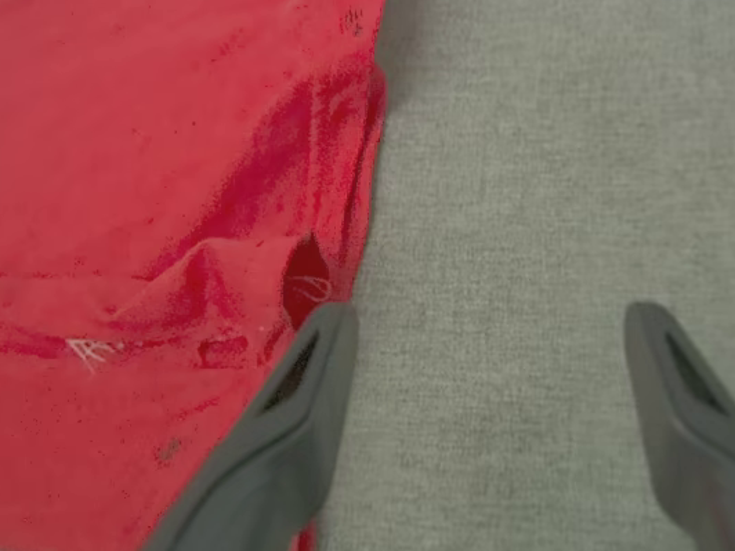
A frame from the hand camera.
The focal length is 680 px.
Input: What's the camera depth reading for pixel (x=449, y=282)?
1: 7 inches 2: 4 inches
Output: 1
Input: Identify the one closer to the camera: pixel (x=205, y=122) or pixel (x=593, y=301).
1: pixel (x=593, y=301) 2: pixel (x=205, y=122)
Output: 1
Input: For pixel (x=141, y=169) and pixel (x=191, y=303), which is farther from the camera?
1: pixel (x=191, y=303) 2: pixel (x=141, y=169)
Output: 2
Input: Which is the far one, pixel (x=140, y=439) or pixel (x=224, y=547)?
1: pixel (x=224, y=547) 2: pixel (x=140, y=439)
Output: 2
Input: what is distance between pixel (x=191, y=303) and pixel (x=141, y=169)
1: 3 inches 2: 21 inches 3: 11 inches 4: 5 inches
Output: 1
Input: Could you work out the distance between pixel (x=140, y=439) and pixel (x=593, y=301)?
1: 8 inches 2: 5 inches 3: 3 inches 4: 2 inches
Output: 2
